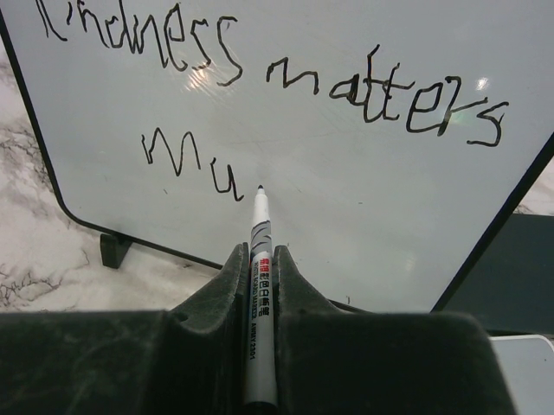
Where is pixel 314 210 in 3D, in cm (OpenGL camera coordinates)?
(2.1, 0.0, -20.2)

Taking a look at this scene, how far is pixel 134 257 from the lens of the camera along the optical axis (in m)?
0.284

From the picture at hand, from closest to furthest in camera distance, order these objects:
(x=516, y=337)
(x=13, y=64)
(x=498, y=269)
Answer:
(x=13, y=64) < (x=516, y=337) < (x=498, y=269)

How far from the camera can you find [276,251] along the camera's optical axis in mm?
145

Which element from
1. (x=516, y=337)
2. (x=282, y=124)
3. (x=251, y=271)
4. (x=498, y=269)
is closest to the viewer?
(x=251, y=271)

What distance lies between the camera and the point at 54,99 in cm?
20.9

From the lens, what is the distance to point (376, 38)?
0.142 metres

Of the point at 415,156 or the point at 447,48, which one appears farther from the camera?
the point at 415,156

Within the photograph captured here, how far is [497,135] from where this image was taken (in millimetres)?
150

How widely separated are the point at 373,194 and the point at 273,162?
5.8cm

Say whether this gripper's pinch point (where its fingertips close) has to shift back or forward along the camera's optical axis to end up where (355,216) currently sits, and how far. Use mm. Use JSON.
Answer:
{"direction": "forward", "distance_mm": 47}

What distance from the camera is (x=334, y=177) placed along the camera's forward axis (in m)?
0.185

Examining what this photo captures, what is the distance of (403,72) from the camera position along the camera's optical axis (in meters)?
0.146

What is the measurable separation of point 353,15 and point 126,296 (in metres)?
0.250

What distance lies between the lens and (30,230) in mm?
292

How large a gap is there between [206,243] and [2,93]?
0.314 m

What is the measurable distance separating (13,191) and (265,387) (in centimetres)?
34.1

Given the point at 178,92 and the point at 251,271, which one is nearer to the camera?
the point at 251,271

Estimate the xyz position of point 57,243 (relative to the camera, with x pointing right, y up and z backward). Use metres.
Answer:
(-0.190, -0.029, -0.287)

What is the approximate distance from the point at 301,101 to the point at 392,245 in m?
0.099

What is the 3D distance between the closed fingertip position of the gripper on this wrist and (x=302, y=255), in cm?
8.0

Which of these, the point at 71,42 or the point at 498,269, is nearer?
the point at 71,42

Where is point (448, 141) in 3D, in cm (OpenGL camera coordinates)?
(7.9, 3.2, -15.7)

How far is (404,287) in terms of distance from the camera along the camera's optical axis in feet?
0.710

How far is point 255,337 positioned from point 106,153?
0.608 feet

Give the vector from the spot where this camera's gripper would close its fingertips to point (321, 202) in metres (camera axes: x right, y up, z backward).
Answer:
(0.030, 0.024, -0.048)

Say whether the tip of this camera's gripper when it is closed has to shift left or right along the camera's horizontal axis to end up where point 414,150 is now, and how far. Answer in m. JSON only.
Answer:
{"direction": "right", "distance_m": 0.071}
